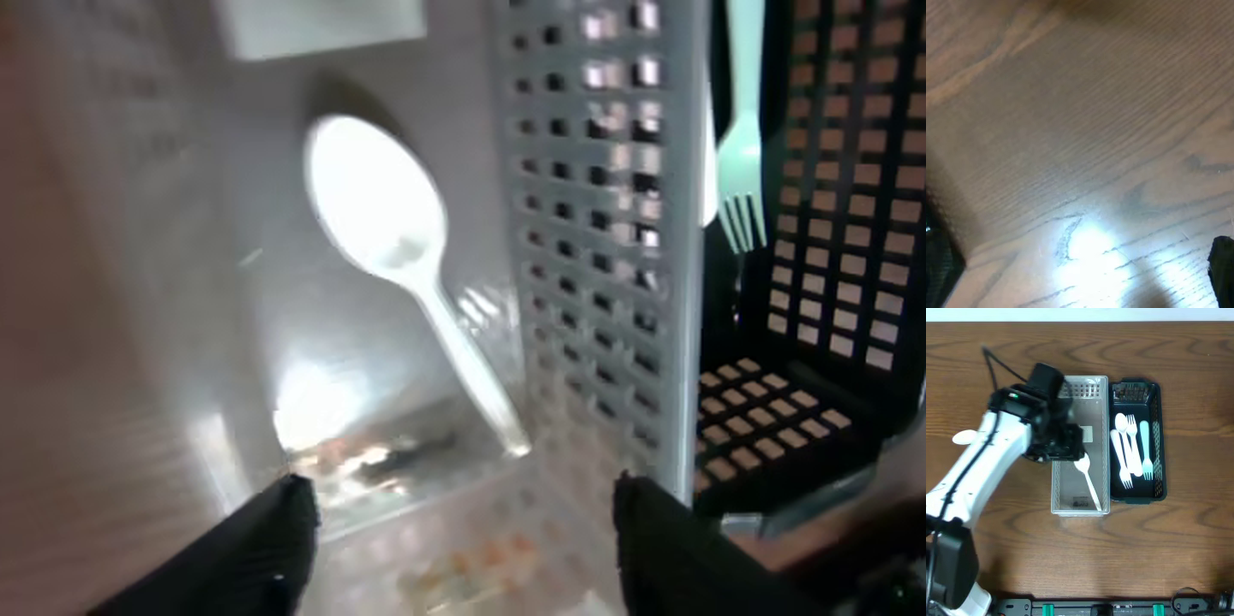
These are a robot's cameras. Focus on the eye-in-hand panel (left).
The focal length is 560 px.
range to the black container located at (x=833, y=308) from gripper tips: 217 mm
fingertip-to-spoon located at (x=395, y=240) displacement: left: 22 mm / up: 5 mm / forward: 123 mm
